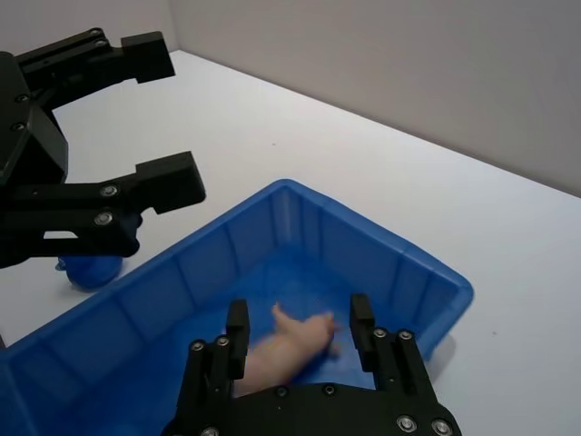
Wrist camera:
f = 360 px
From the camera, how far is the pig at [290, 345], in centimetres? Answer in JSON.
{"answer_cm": 24.9}

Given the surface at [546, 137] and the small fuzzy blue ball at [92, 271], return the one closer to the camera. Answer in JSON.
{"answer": "small fuzzy blue ball at [92, 271]"}

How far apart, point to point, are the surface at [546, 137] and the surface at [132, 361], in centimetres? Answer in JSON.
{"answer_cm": 46.3}

